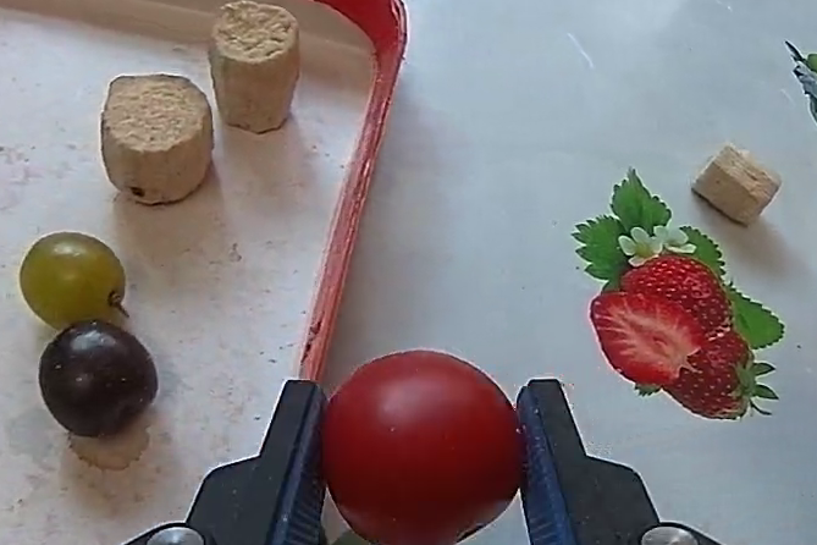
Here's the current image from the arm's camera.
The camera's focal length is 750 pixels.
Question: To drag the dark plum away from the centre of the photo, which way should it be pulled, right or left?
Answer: left

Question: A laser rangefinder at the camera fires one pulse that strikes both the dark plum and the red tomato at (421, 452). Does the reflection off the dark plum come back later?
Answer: yes

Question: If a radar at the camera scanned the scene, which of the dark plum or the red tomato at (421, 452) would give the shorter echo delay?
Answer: the red tomato

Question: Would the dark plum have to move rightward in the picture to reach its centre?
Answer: yes

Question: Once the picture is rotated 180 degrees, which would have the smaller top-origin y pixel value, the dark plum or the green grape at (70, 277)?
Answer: the dark plum

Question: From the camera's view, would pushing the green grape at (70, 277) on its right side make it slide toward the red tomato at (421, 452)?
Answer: no

